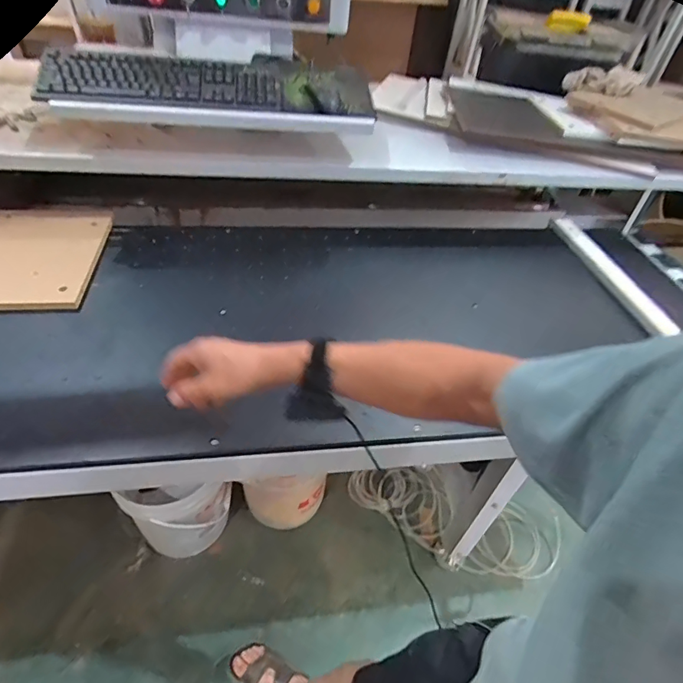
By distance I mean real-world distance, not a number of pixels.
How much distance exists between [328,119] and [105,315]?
1.836 feet

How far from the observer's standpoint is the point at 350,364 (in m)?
0.486

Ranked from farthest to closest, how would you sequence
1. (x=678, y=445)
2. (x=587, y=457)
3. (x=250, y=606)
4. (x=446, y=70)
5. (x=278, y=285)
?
(x=446, y=70), (x=250, y=606), (x=278, y=285), (x=587, y=457), (x=678, y=445)

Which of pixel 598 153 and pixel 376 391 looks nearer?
pixel 376 391

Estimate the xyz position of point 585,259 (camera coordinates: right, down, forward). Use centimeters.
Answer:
(54.7, -18.3, 100.2)

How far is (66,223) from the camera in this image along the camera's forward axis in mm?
939

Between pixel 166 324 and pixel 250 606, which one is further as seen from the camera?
pixel 250 606

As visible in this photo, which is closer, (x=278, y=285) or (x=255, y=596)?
(x=278, y=285)

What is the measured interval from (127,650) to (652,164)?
5.919 feet

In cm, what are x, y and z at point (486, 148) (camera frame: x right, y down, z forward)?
(34.4, -45.7, 105.9)

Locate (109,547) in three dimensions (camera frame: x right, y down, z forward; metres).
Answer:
(-0.668, 0.593, 1.291)

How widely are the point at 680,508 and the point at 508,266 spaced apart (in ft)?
2.916

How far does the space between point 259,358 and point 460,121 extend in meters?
0.917

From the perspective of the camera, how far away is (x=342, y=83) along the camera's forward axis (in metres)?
0.919

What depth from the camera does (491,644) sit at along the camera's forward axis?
1.778ft

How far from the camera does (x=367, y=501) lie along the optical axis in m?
1.468

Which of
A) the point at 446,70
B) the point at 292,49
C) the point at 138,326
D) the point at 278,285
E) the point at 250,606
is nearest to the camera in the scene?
the point at 138,326

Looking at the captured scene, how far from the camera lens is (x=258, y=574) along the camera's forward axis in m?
1.329

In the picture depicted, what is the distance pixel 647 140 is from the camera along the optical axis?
111.2 cm

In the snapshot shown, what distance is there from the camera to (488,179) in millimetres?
1002

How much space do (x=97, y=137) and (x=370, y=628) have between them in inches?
55.06

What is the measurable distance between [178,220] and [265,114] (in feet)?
1.614

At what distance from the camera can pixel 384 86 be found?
1183 mm
